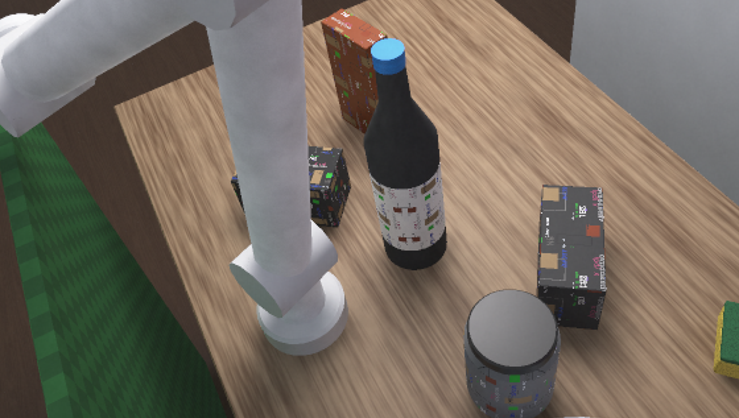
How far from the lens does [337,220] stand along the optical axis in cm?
87.7

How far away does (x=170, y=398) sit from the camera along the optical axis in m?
1.06

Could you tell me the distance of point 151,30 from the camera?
432 mm

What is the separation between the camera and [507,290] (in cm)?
66.3

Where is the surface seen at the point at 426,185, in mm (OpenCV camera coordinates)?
(59, -25, 721)

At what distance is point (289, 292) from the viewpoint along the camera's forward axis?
2.265ft

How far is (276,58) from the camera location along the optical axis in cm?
41.5

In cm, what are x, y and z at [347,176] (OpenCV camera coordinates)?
(-2.8, -4.3, 90.3)

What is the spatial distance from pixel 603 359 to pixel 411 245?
0.768 ft

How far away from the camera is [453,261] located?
2.729 feet

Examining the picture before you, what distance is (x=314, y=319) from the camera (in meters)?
0.77

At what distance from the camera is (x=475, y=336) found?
25.15 inches

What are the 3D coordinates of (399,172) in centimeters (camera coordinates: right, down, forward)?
(2.9, -3.7, 69.4)

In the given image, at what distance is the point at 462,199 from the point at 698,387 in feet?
1.10
